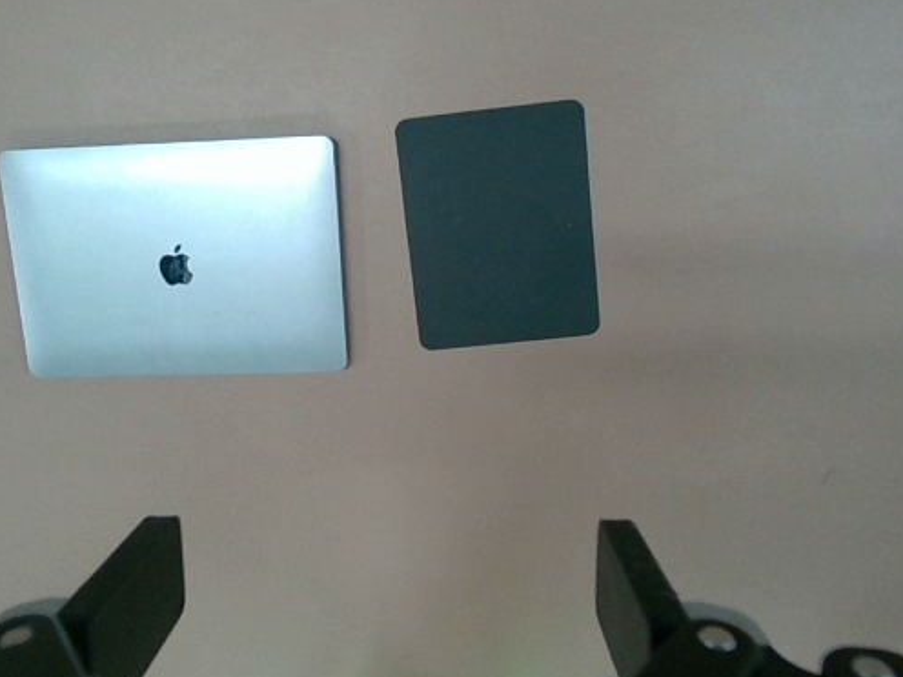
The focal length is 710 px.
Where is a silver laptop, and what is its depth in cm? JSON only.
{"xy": [170, 259], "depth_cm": 63.8}
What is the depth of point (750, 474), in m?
0.663
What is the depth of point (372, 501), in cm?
68.2
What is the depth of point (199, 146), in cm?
62.1
